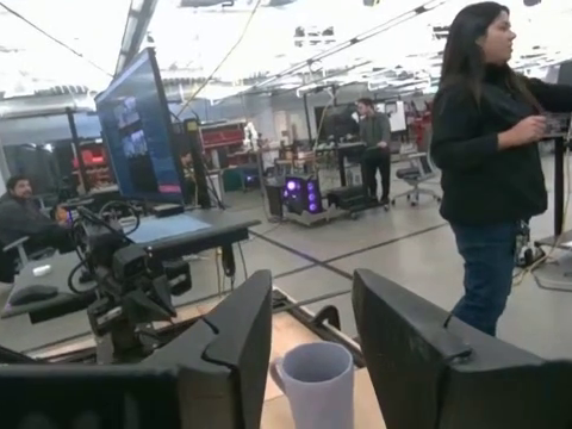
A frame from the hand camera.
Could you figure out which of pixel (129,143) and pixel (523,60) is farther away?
pixel (523,60)
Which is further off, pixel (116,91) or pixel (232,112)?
pixel (232,112)
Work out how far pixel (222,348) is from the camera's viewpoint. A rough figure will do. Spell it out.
six centimetres
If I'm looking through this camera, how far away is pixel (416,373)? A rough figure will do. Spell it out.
seven centimetres
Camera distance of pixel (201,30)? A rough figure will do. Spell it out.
four hundred sixty-seven centimetres
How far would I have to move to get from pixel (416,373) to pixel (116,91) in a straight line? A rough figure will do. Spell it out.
one hundred thirty-eight centimetres
